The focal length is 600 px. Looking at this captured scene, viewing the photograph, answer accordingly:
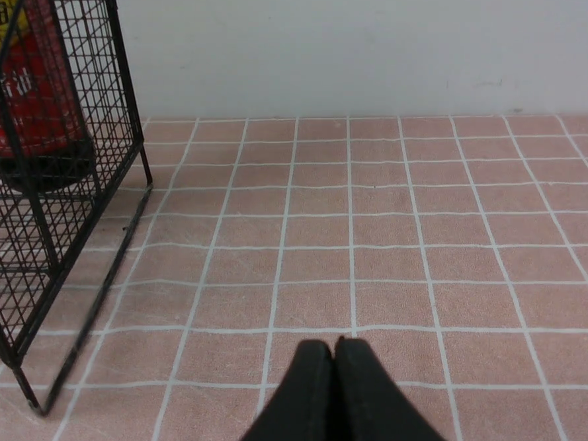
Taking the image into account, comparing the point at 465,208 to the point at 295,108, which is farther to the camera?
the point at 295,108

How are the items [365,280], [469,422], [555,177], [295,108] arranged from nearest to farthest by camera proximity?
[469,422], [365,280], [555,177], [295,108]

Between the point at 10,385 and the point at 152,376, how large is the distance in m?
0.078

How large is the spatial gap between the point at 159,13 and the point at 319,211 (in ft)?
0.851

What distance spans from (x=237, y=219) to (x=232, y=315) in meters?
0.111

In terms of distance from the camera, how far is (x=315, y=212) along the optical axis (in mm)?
470

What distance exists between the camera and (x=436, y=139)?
56.6 centimetres

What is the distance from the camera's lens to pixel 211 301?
39.1 centimetres

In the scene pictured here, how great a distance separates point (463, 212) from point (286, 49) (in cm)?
24.6

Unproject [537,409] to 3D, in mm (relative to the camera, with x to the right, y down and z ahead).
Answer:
(129, 101, 318)

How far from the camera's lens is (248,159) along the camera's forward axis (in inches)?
21.65

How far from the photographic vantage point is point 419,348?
1.171 ft

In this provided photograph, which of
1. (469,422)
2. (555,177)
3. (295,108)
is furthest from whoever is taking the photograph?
(295,108)

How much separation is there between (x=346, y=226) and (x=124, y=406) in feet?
0.677

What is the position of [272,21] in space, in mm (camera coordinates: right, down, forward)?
(-20, -189, 569)

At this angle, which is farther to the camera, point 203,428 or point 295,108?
point 295,108

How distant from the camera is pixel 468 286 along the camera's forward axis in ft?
1.288

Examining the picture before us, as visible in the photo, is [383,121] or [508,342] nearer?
[508,342]

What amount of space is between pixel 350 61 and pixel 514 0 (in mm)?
159

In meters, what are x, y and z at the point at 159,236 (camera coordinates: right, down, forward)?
(-0.100, 0.012, 0.450)

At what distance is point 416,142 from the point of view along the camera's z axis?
22.13 inches

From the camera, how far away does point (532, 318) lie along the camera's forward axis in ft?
1.204

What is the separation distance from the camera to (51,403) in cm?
32.5
